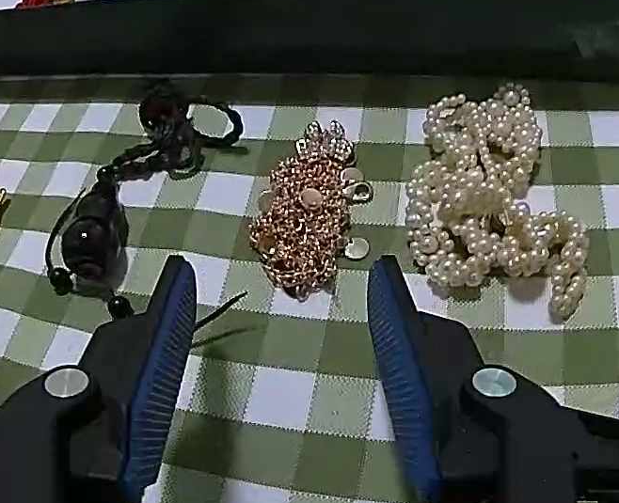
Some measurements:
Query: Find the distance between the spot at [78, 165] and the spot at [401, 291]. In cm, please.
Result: That's roughly 12.6 centimetres.
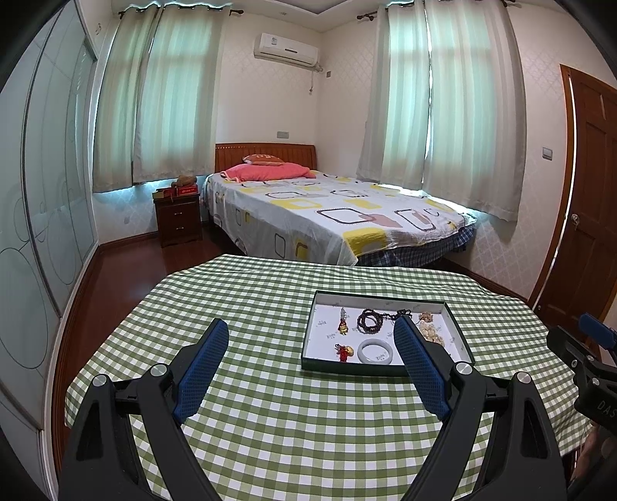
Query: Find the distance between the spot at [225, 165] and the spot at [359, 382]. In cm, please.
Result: That's roughly 254.9 centimetres.
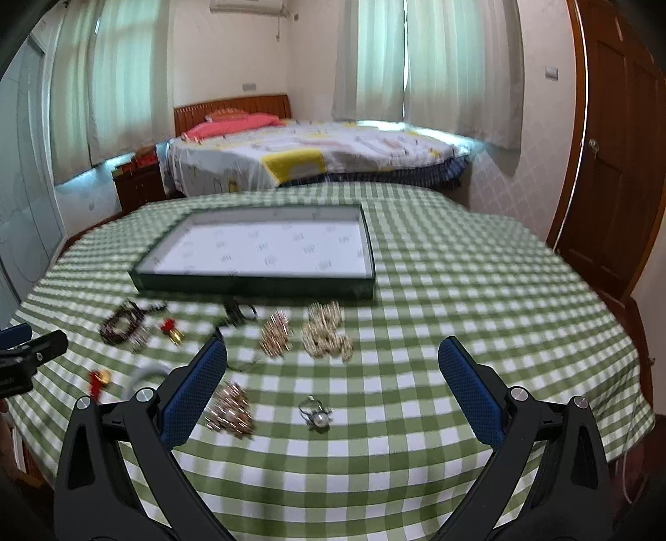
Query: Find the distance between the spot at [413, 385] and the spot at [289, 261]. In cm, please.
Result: That's roughly 22.9 centimetres.
